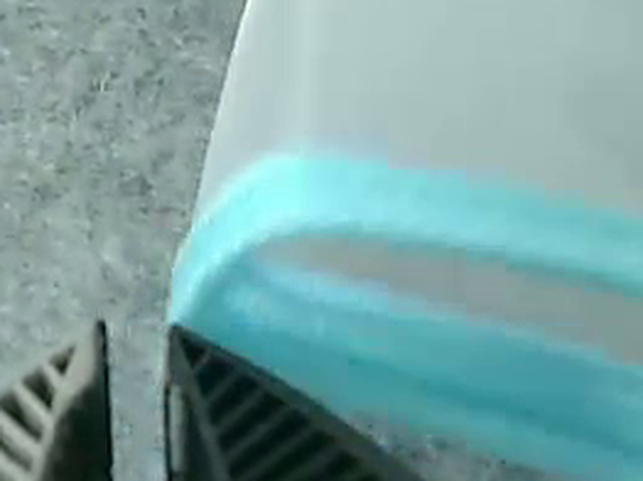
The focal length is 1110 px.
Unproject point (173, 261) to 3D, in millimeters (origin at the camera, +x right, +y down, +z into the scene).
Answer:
(-32, 5, 241)

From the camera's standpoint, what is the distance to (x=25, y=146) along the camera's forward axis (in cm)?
25.0

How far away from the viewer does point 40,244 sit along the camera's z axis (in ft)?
0.791

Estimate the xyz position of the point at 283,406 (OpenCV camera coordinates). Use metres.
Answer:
(-0.004, 0.017, 0.114)

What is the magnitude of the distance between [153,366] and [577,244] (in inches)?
4.98

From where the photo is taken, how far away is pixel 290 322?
137mm

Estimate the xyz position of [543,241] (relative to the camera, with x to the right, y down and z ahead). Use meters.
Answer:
(0.024, 0.000, 0.124)

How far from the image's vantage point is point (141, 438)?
0.225m

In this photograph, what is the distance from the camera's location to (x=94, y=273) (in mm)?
239

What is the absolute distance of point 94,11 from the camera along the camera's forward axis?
26.6 centimetres

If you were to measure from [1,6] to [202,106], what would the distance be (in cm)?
5.9

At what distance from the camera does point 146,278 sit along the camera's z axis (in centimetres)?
23.9

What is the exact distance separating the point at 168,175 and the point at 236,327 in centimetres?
11.7

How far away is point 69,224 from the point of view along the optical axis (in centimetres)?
24.3

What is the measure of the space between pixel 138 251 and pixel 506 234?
0.435 feet

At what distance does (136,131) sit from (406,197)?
14.2 cm

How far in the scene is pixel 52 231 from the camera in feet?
0.795
